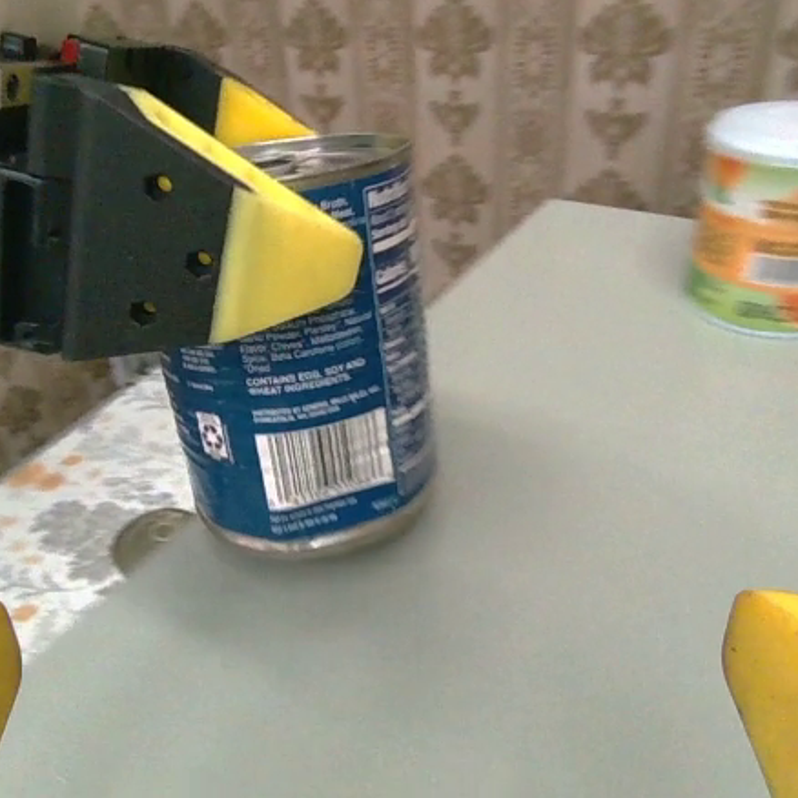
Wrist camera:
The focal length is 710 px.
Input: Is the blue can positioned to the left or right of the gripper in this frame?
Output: Easy: left.
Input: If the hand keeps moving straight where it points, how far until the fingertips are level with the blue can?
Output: About 97 mm, forward only.
